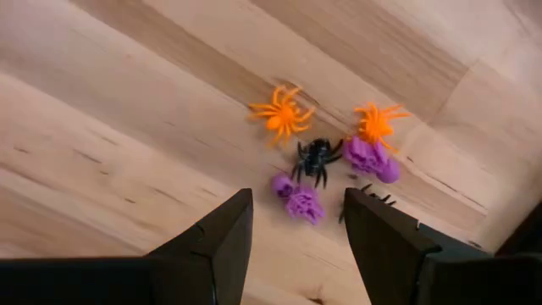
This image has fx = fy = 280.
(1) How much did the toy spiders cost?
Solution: Can't tell from the photo.
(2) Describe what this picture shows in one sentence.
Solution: A dark gripper reaches toward a small group of orange and black toy spiders and some purple objects on a light wooden surface.
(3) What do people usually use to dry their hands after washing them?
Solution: A towel.
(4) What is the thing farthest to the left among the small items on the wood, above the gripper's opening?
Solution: It is an orange toy spider.
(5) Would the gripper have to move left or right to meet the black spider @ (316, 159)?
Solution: right
